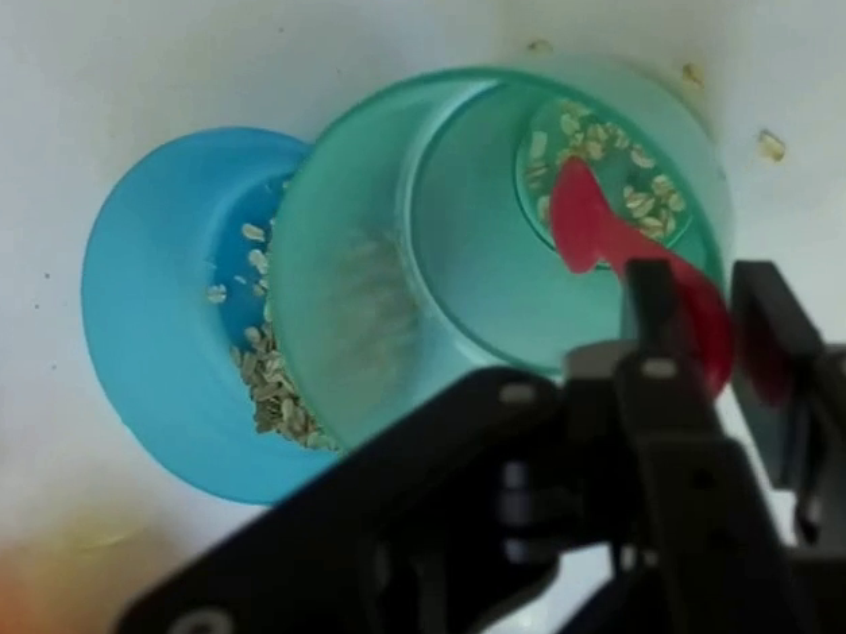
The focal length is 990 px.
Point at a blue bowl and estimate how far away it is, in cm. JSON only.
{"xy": [145, 316], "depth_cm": 33.8}
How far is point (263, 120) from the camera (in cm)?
34.7
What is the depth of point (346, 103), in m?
0.338
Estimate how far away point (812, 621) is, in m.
0.078
